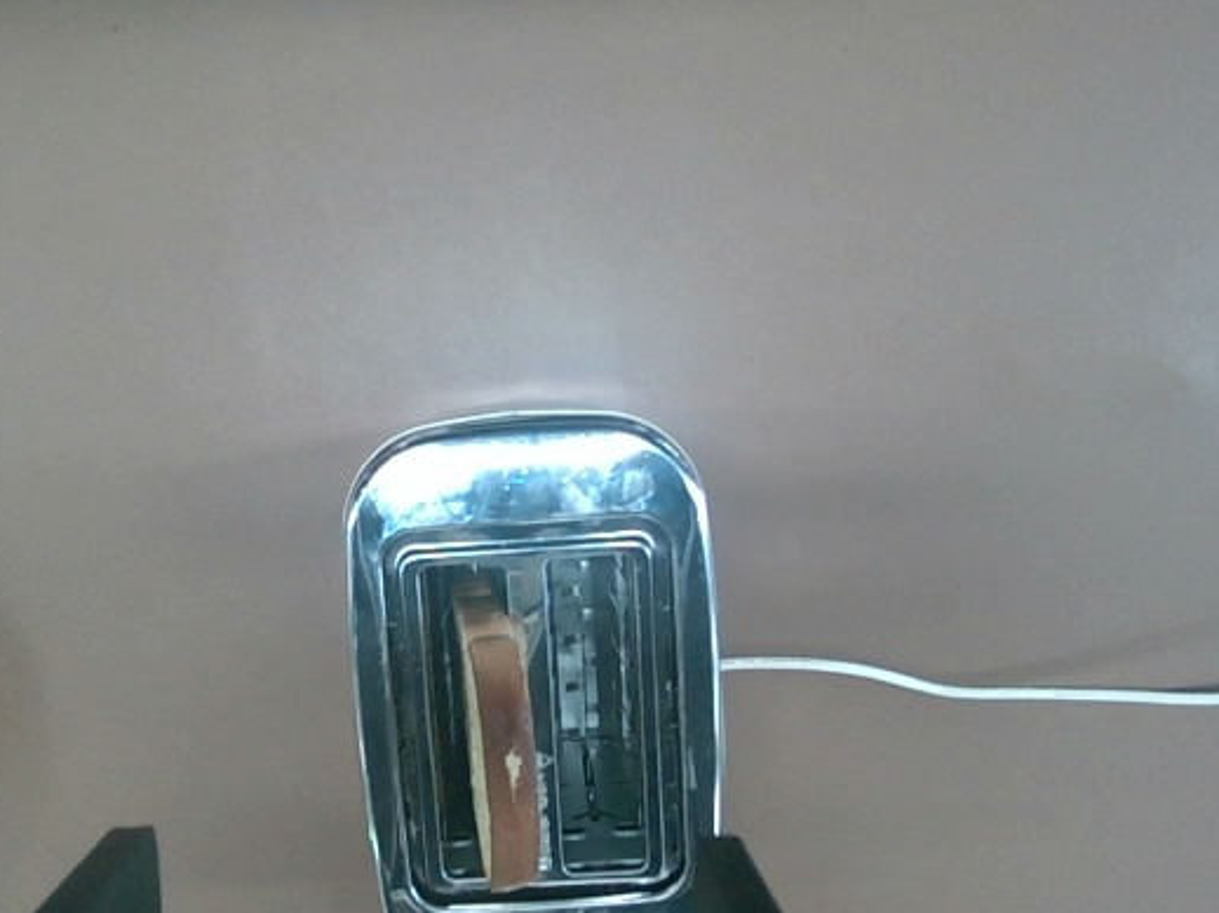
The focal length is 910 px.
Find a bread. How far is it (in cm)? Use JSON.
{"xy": [494, 639], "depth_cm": 34.5}
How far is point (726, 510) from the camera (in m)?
0.55
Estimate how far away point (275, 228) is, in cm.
53.6
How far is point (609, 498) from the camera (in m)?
0.37
